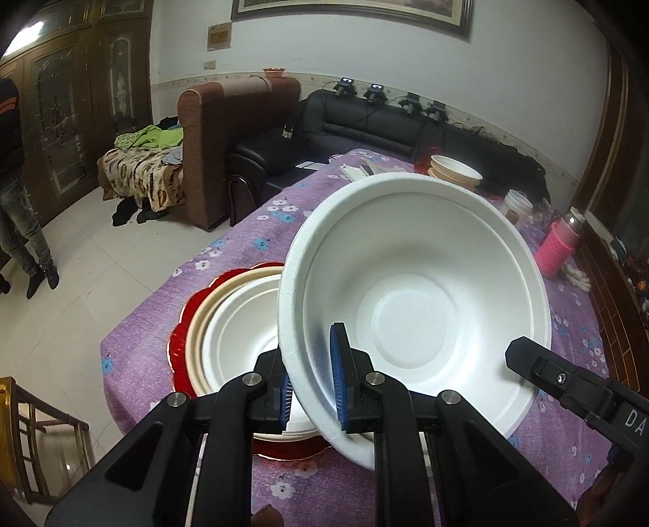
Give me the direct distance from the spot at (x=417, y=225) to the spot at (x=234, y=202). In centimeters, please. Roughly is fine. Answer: 150 cm
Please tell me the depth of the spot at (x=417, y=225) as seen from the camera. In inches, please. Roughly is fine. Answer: 6 in
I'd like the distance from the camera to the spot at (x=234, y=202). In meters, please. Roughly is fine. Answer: 1.48 m
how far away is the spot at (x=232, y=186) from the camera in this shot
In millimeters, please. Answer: 1412 mm
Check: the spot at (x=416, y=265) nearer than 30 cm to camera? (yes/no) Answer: yes
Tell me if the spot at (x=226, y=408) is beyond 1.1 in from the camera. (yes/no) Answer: yes
